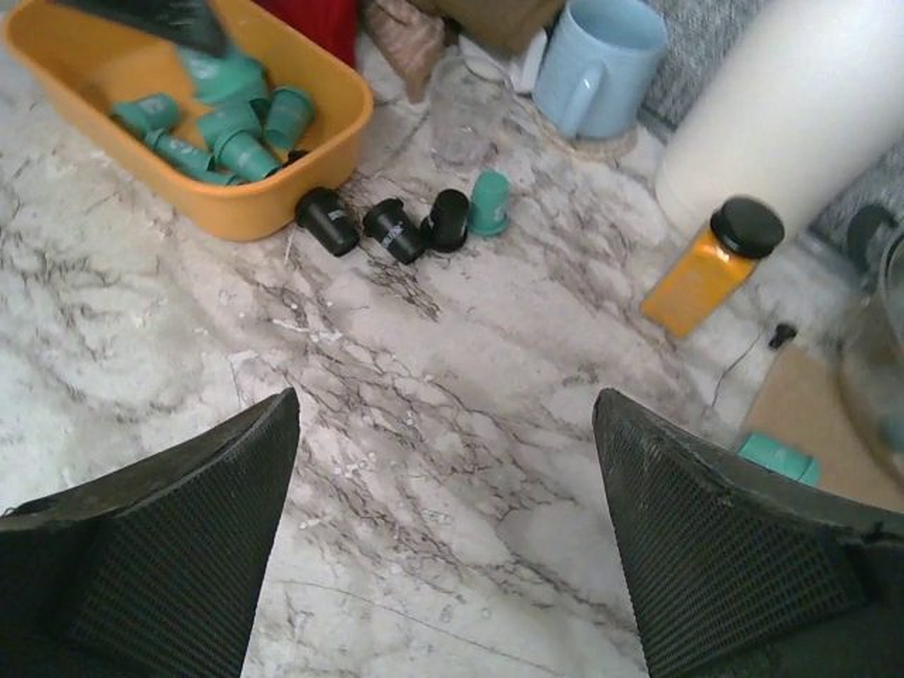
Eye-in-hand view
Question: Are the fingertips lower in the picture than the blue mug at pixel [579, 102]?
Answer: Yes.

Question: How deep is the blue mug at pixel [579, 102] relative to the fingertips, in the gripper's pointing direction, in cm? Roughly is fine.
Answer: 35 centimeters.

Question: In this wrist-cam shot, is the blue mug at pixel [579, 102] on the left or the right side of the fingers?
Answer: Right.

